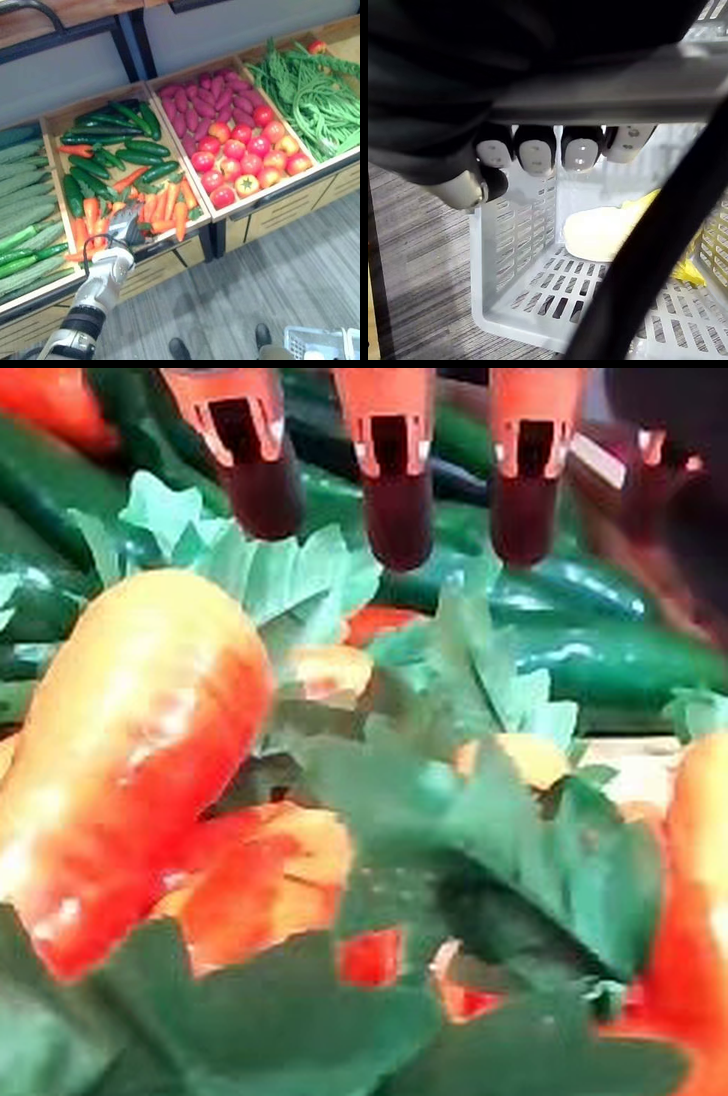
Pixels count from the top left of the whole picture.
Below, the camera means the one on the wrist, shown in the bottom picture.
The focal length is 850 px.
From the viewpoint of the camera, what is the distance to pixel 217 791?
199 mm

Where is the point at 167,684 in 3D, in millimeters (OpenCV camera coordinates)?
(-42, -10, 193)

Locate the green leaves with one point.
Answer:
[409, 802]

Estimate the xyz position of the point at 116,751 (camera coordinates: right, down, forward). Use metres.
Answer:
(-0.049, 0.004, 0.182)

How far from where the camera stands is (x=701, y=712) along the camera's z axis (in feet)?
1.031

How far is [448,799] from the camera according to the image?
0.378 ft

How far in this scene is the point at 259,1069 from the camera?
0.095 metres

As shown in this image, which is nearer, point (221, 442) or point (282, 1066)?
point (282, 1066)

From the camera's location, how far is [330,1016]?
0.093 metres

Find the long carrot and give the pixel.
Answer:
(99,773)

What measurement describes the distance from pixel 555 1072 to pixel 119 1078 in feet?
0.161

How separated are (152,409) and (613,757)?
26.7 cm

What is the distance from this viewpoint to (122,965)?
0.098m

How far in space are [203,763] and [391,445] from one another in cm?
8.0

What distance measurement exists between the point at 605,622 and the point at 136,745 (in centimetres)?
22.5

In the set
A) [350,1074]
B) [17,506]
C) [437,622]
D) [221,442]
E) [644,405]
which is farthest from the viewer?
[17,506]

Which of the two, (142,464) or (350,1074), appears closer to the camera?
(350,1074)

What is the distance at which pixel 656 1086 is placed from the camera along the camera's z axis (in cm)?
9.5

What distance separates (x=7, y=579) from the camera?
0.265m
